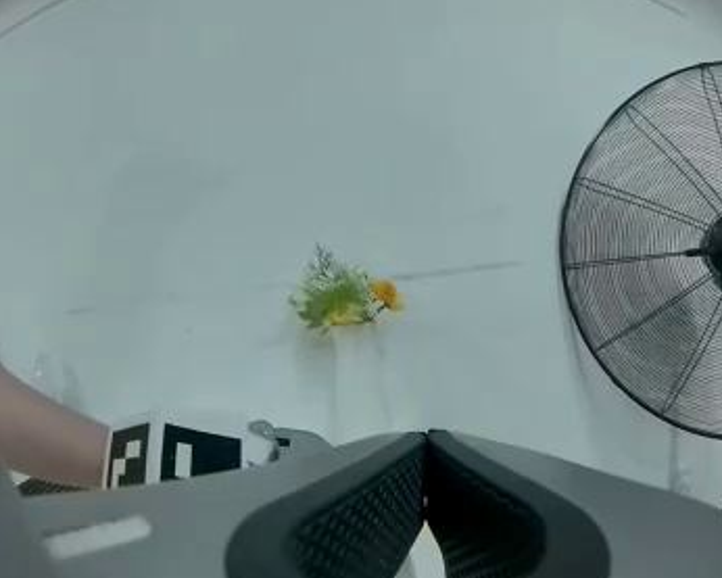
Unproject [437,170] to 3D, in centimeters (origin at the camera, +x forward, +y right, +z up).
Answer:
(62.2, 15.3, 25.1)

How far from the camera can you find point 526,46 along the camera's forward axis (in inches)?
25.02

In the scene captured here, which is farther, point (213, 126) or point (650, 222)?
point (213, 126)

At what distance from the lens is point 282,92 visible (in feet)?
2.098

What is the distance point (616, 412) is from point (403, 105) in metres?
0.883

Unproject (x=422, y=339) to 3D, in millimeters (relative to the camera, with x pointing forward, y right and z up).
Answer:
(602, 118, -99)

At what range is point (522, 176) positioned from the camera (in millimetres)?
616

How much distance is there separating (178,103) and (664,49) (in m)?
1.551

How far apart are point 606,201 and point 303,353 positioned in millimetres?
706

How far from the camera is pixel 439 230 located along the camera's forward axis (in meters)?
0.614

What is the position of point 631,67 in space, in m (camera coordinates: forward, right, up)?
(0.626, 0.802, 0.708)

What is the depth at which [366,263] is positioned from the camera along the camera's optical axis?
614mm

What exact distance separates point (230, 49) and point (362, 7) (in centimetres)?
34.0

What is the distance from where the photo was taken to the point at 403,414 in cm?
59.0

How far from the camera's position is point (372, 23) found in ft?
2.121

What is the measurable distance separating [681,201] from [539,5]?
28.72 inches

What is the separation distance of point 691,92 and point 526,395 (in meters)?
0.740

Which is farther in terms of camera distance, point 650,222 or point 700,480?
point 700,480

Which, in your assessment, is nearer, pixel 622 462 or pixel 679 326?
pixel 679 326

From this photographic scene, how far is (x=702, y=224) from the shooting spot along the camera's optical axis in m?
0.399

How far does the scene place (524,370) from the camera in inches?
23.24
